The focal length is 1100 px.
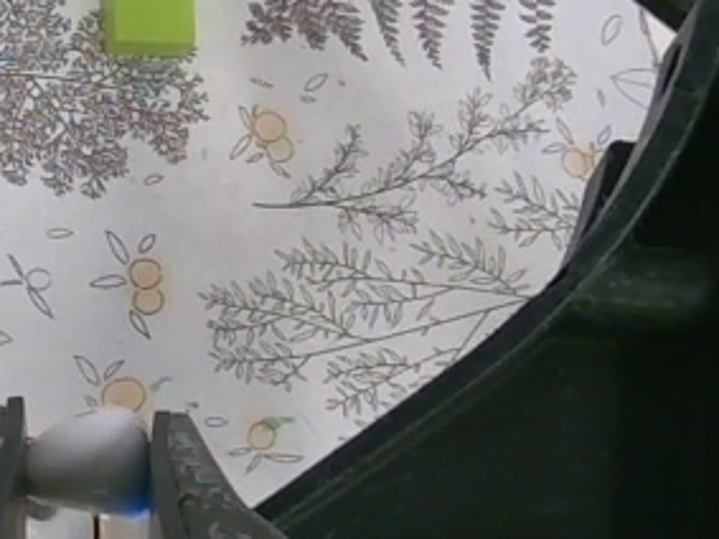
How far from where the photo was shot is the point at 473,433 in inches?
5.86

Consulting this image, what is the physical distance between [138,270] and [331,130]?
7.7 centimetres

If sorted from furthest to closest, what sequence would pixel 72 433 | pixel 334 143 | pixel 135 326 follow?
pixel 334 143 → pixel 135 326 → pixel 72 433

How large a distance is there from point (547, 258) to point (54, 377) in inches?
6.47

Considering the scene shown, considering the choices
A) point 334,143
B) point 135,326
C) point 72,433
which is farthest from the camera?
point 334,143

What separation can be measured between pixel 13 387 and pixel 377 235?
0.401 feet

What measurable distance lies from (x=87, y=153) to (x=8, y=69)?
3.4cm

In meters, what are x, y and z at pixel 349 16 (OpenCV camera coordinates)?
(-0.005, -0.080, 0.358)

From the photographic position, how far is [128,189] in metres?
0.32

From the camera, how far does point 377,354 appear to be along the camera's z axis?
343mm

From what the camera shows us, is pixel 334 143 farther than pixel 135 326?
Yes

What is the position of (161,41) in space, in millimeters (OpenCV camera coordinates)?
(-58, -67, 317)

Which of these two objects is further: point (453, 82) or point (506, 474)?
point (453, 82)

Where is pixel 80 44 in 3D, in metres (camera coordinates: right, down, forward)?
(-0.083, -0.068, 0.319)

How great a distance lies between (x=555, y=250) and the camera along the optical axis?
0.38 meters

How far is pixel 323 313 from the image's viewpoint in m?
0.34

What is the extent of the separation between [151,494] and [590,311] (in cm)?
6.1

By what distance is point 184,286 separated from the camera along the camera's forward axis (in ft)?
1.05

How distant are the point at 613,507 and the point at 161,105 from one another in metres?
0.22

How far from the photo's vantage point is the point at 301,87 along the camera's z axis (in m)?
0.35

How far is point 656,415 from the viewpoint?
0.489 ft

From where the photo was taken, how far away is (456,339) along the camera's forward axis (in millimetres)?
355
